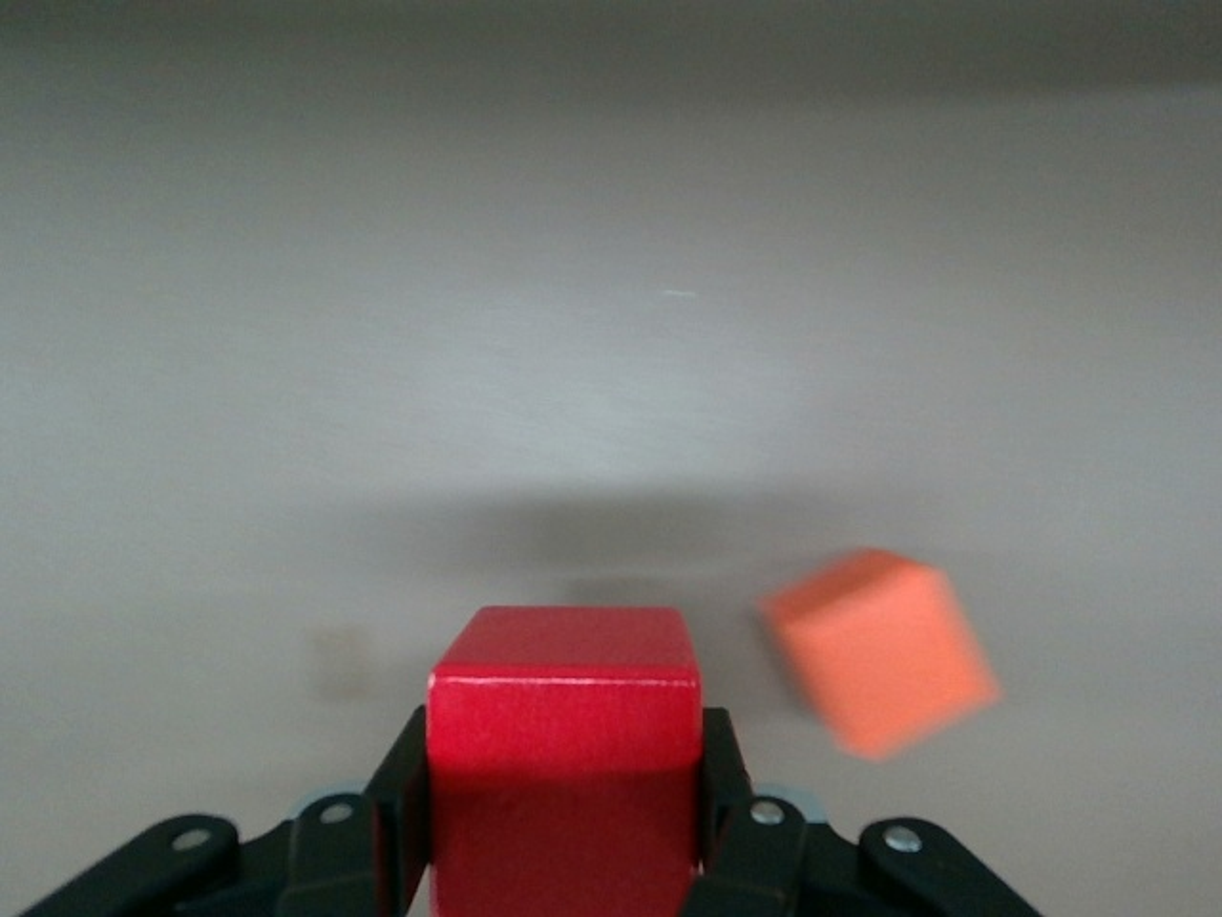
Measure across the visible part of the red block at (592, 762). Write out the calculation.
Real span ≈ 5.0 cm
Endpoints: (428, 762), (697, 762)
Span in pixels = 697 − 428 = 269 px
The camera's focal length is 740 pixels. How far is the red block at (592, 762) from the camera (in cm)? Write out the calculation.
Depth = focal length × real span ÷ span in pixels = 740 × 5.0 ÷ 269 = 13.8 cm
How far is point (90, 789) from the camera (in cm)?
28.7
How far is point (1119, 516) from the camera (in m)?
0.294
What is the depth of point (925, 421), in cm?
29.2
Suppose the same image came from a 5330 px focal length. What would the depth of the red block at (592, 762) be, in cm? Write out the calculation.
Depth = focal length × real span ÷ span in pixels = 5330 × 5.0 ÷ 269 = 99.1 cm
